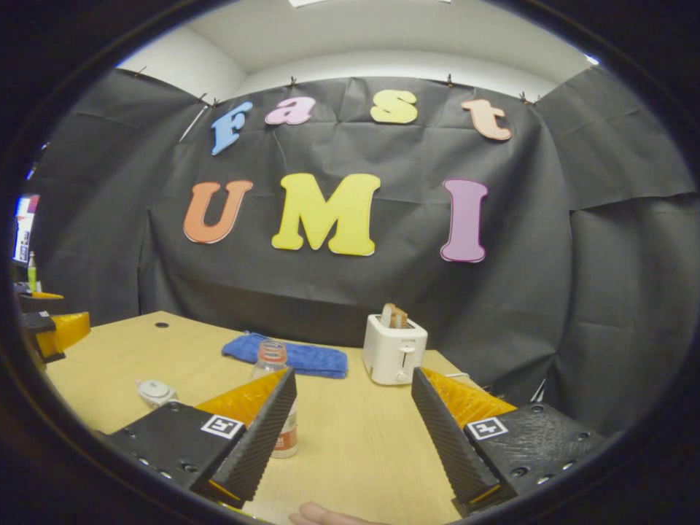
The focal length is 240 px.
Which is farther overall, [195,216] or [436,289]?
[195,216]

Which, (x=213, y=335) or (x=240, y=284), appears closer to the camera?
(x=213, y=335)

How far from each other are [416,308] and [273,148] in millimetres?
918

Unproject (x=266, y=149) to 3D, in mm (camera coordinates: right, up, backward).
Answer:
(-368, 560, -874)

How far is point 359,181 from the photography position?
767mm

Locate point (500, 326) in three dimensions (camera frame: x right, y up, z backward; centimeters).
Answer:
(49.3, -23.5, -63.0)

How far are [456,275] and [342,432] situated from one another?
1.926 ft

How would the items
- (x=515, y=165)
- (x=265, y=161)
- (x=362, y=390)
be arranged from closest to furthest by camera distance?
(x=362, y=390) → (x=515, y=165) → (x=265, y=161)

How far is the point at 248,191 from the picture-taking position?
85.1 cm

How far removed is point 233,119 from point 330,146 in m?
0.711

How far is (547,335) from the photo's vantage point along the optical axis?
55.4 centimetres

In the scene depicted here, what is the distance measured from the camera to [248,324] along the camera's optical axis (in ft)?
2.584

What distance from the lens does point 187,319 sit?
31.27 inches

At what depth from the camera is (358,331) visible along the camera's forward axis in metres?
0.736

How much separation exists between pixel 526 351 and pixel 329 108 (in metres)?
1.371

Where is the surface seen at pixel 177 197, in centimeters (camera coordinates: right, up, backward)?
(-85.8, 36.9, -89.4)

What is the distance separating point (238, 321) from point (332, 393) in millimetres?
522

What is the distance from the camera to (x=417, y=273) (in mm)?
704

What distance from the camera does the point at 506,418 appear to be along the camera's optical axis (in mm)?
57

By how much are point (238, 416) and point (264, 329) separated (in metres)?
0.774

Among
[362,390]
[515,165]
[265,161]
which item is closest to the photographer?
[362,390]

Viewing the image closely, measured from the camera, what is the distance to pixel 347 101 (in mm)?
859
